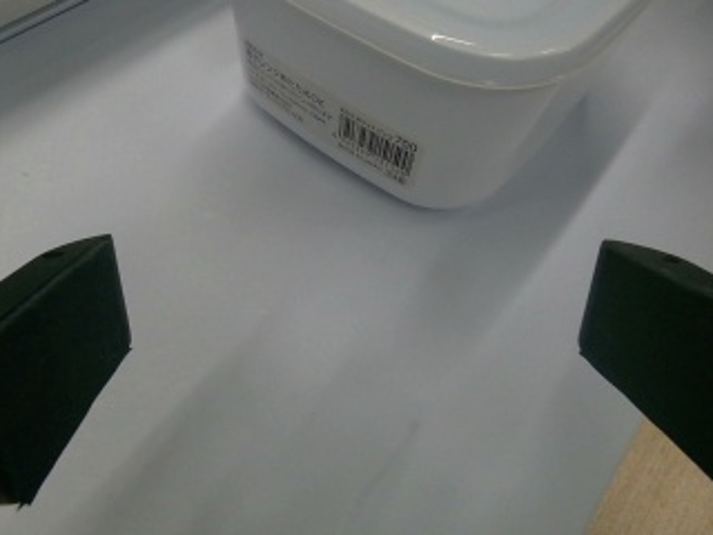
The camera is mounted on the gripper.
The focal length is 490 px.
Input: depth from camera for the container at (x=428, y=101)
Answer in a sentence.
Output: The container at (x=428, y=101) sits 119 millimetres from the camera.
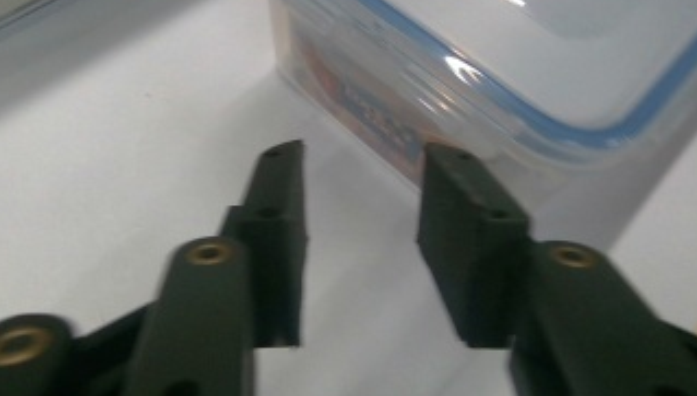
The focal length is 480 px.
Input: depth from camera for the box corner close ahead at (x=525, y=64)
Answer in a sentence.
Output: The box corner close ahead at (x=525, y=64) sits 111 millimetres from the camera.
